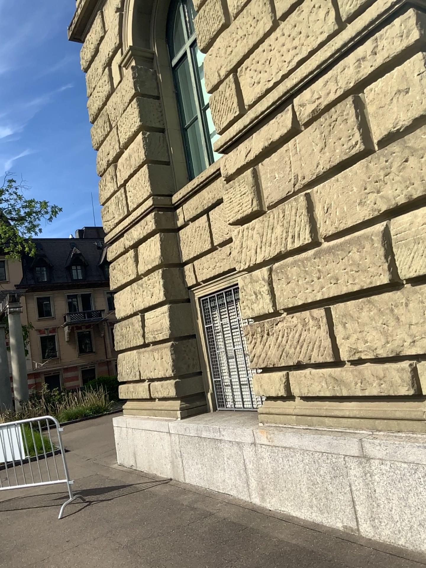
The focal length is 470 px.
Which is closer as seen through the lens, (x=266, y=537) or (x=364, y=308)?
(x=364, y=308)

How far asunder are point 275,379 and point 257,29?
3315mm

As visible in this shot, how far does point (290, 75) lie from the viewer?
162 inches

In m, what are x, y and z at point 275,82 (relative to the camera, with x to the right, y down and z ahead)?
(0.57, -1.78, 4.30)

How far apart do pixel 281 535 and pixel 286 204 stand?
2772 millimetres

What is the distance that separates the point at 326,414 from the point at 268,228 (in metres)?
1.75

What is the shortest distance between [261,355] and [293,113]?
223 centimetres

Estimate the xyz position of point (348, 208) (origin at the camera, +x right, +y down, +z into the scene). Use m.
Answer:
(1.05, -0.54, 3.66)

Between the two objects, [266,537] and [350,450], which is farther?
[266,537]

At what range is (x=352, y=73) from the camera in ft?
11.7

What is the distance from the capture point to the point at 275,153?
4371 millimetres

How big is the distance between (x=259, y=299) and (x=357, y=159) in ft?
5.33

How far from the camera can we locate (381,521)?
10.9ft

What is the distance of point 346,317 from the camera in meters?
3.70

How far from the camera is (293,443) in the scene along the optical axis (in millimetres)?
4047

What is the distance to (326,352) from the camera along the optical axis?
3.89 m

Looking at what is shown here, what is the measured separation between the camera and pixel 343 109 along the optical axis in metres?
3.65

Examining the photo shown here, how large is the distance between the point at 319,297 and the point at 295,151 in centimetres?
130

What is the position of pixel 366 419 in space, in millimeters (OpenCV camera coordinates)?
(1164, 1068, 3572)

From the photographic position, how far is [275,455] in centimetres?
422
